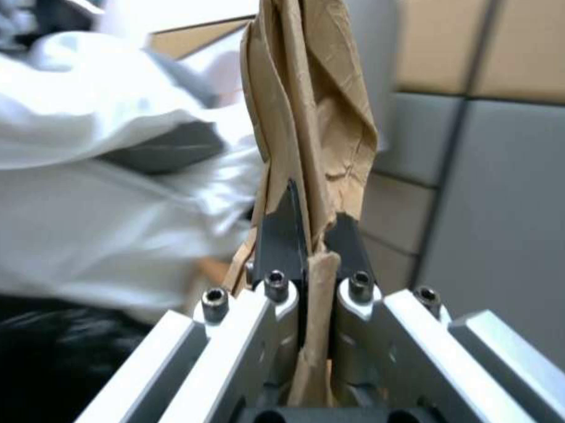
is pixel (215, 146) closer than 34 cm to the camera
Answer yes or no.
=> No.
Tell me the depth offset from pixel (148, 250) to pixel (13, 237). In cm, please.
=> -17.3
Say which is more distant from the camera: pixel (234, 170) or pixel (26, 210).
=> pixel (234, 170)
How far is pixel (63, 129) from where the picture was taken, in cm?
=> 51.7
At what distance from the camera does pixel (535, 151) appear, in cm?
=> 55.5
